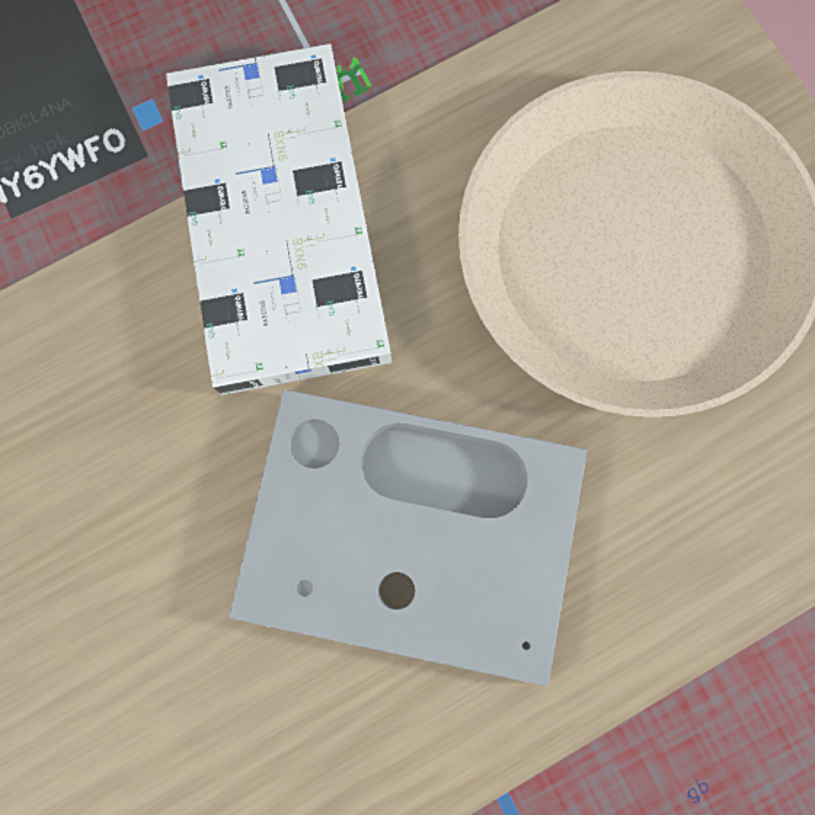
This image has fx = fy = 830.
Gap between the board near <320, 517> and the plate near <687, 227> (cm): 2.3
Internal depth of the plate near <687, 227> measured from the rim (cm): 2.0
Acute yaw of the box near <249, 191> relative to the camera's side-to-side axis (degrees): 79
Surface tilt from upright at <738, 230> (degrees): 90
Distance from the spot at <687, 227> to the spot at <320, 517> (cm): 27.6
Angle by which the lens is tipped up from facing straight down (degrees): 11
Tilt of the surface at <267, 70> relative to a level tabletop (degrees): 0
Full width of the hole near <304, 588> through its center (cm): 0.9
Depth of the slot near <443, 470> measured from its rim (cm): 1.5
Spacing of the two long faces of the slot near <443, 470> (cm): 4.3
